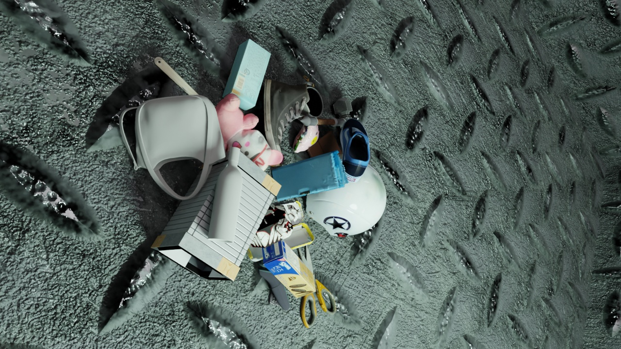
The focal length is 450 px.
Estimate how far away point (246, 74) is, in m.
1.14
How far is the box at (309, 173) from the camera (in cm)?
113.0
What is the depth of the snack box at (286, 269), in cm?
110.1
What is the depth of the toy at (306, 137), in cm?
126.4
